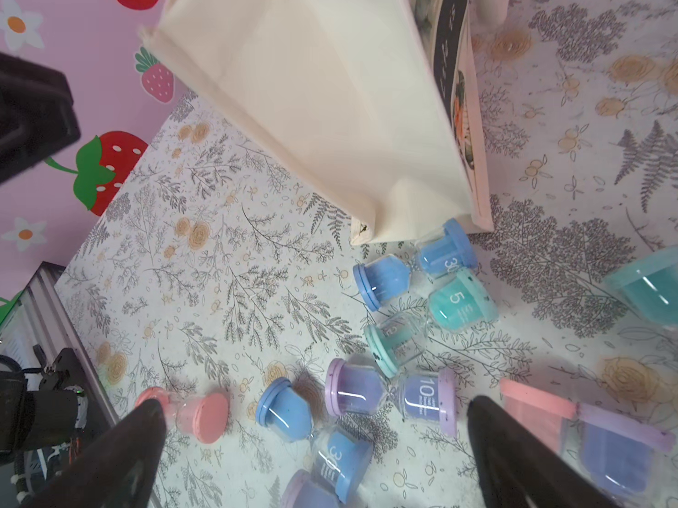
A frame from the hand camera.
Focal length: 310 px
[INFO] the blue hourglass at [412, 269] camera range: 0.291 meters
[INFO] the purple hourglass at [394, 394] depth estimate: 0.268 meters
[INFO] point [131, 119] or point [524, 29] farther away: point [131, 119]
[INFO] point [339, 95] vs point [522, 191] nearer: point [339, 95]
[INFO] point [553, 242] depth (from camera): 0.277 meters
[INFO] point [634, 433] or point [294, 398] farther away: point [294, 398]
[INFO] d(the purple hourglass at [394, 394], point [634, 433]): 0.144 meters
